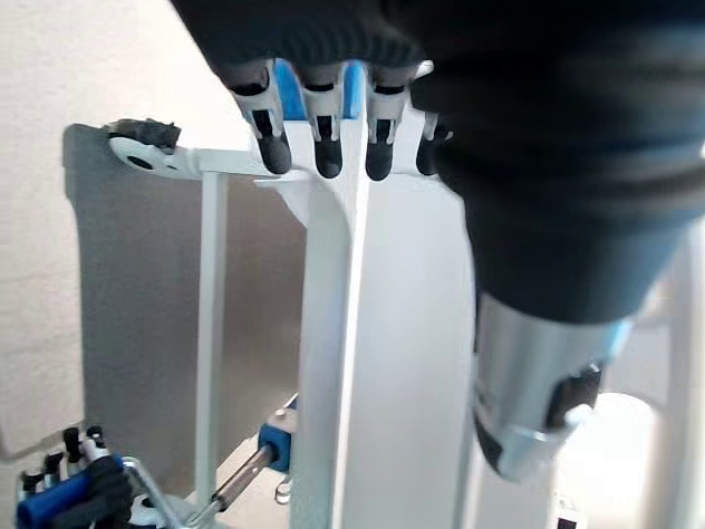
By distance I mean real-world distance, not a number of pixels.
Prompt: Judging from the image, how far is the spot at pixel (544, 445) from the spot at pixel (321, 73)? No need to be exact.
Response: ~13 cm

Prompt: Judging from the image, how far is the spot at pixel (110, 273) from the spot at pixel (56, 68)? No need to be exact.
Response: ~28 cm

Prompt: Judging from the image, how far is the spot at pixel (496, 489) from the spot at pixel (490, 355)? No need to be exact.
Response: ~27 cm

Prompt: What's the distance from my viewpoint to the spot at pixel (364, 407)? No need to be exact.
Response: Maybe 31 cm.

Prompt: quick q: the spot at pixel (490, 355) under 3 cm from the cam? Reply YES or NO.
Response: NO

